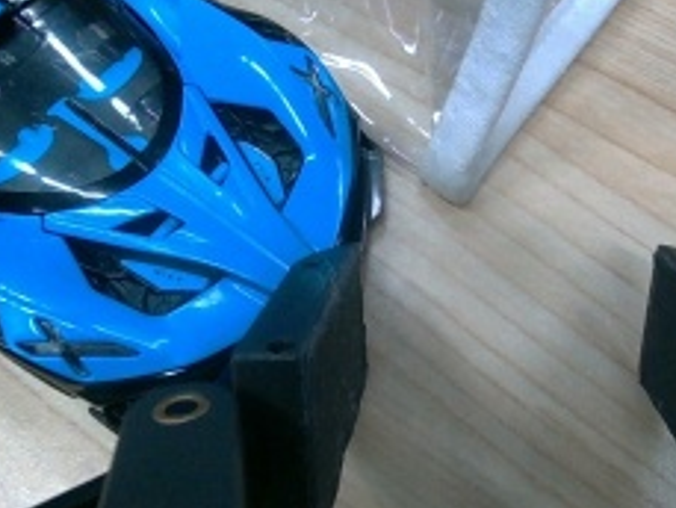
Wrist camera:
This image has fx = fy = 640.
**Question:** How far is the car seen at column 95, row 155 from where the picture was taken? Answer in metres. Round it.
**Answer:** 0.10

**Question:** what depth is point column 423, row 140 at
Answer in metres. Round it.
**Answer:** 0.13

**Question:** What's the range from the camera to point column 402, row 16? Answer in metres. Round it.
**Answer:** 0.15

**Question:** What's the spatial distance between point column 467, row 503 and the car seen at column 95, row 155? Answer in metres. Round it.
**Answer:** 0.08

